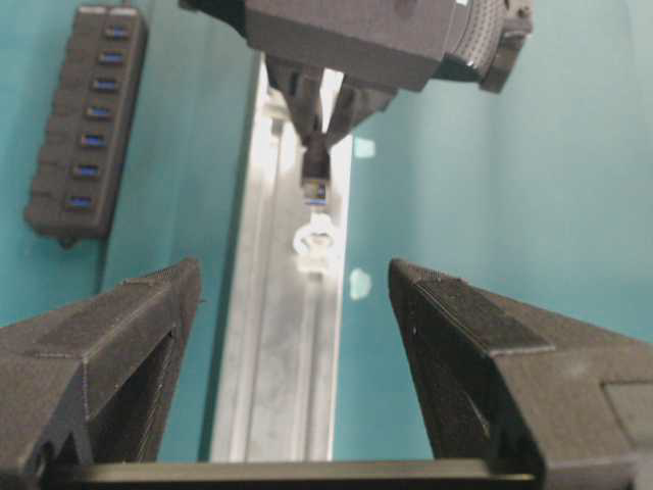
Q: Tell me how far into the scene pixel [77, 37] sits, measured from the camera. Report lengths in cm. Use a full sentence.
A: By my estimate, pixel [77, 37] is 42.9 cm from the camera.
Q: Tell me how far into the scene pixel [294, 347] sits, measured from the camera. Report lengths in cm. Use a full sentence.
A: By my estimate, pixel [294, 347] is 34.2 cm from the camera.
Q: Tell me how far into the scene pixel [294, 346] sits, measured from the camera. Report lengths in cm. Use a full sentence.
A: By my estimate, pixel [294, 346] is 34.2 cm from the camera.
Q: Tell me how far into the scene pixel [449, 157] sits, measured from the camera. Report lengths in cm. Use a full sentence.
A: By my estimate, pixel [449, 157] is 41.7 cm from the camera.
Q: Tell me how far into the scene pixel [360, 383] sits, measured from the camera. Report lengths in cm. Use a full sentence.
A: By my estimate, pixel [360, 383] is 35.8 cm from the camera.
